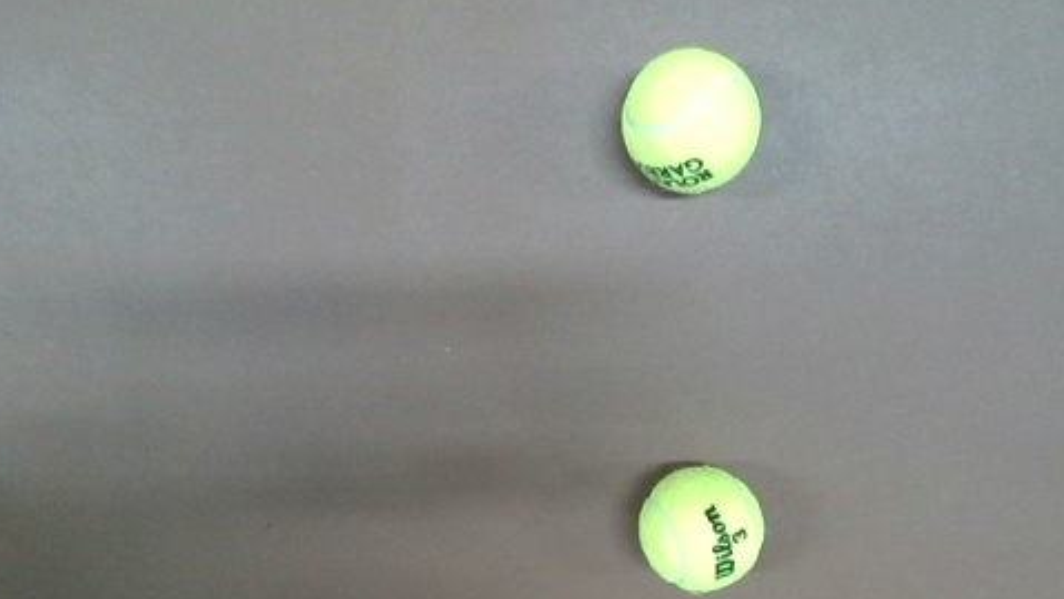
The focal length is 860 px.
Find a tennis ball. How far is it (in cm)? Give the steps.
Location: (691, 119)
Endpoints: (691, 50), (691, 192)
Apparent size = 192 - 50 = 142 px
True size ~ 6.5 cm
Distance = focal length * true size / apparent size = 860 * 6.5 / 142 = 39.4 cm
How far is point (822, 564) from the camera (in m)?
0.518
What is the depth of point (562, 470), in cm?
50.5
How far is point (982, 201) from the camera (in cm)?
46.5
